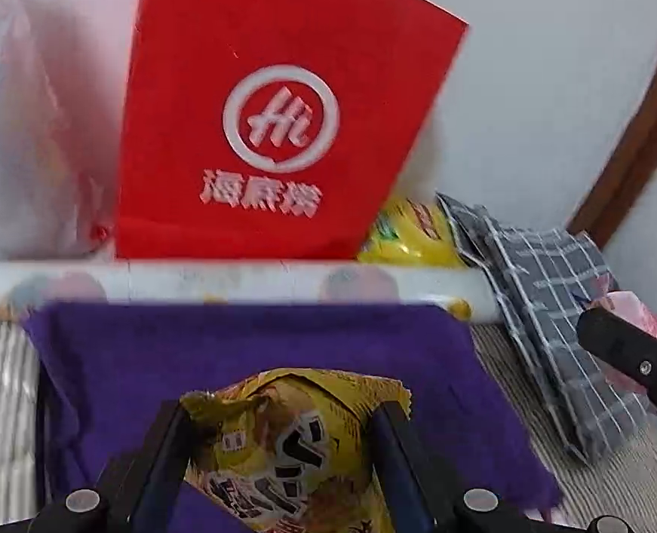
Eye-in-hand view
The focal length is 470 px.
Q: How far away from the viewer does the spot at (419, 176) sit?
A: roughly 55.0 cm
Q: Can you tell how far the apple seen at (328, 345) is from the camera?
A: This image doesn't seem to have an apple in it.
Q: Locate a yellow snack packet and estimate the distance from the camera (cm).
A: (296, 464), 10.3 cm
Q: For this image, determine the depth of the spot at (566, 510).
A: roughly 31.8 cm
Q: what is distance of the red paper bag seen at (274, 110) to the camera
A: roughly 32.0 cm
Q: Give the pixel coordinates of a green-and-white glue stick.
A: I can't answer that: there isn't a green-and-white glue stick in the photo.
